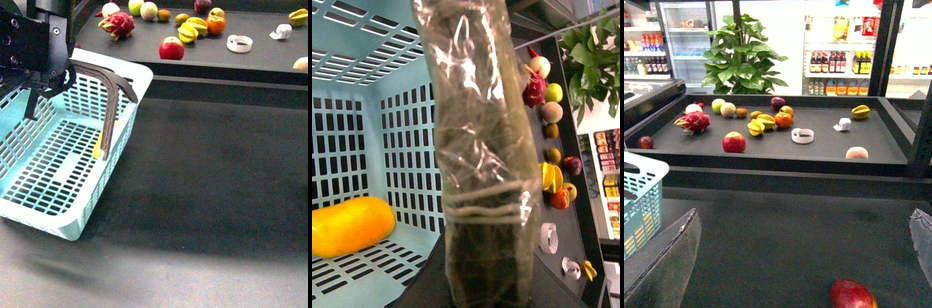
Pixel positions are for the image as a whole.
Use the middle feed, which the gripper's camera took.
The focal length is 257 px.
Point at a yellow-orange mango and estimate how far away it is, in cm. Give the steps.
Position in the image: (344, 225)
Opposite edges: (337, 204), (352, 253)
Apparent size = sqrt((352 - 337)^2 + (253 - 204)^2) = 51 px
Real size: about 5.9 cm
Distance from the camera = focal length * real size / apparent size = 257 * 5.9 / 51 = 29.7 cm
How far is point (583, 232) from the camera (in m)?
1.251
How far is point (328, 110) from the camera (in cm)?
31.6
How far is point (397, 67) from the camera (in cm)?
30.7
